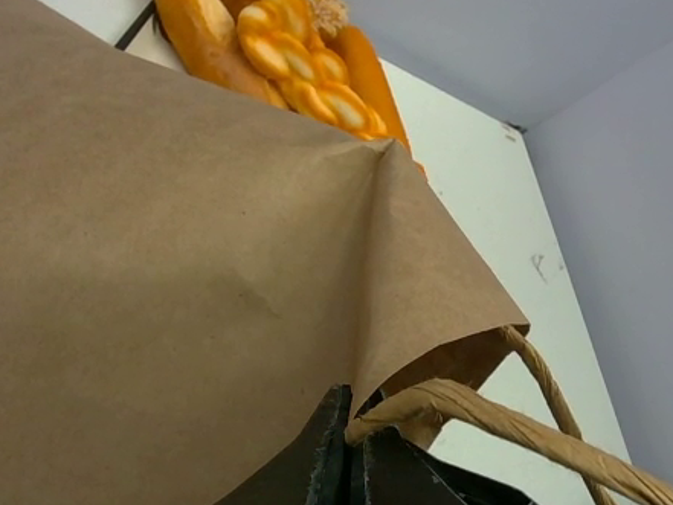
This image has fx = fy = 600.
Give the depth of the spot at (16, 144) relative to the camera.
27.9 cm

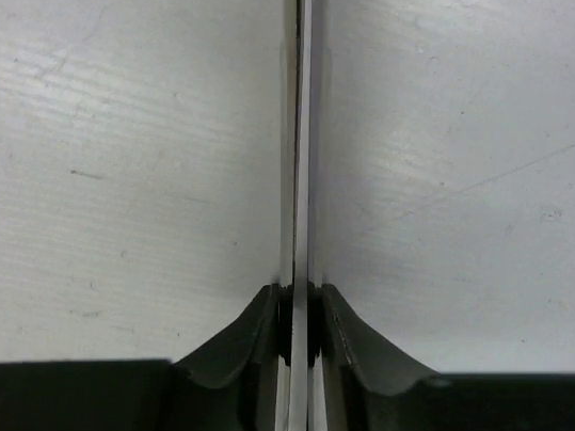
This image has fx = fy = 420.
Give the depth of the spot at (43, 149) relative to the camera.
13.1 cm

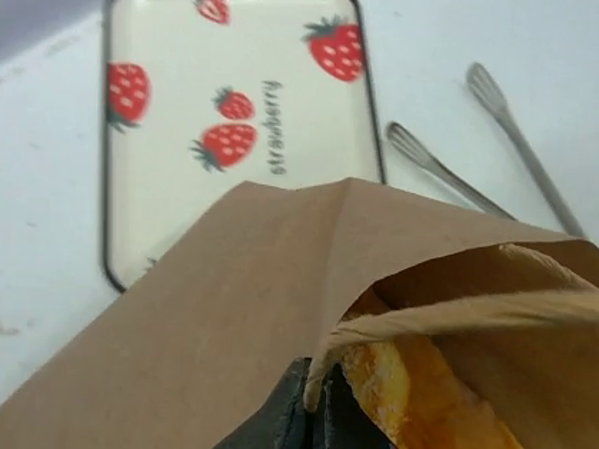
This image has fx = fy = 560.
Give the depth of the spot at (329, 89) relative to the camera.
59.9 cm

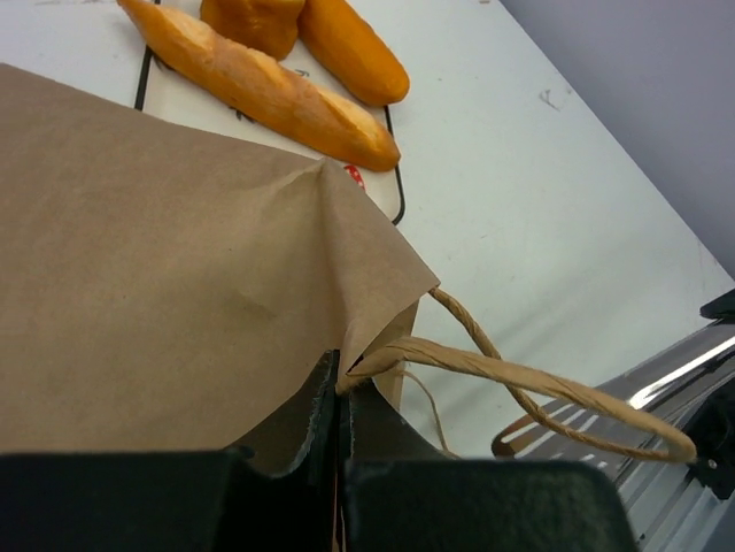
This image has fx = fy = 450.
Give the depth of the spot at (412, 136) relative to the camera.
55.8 cm

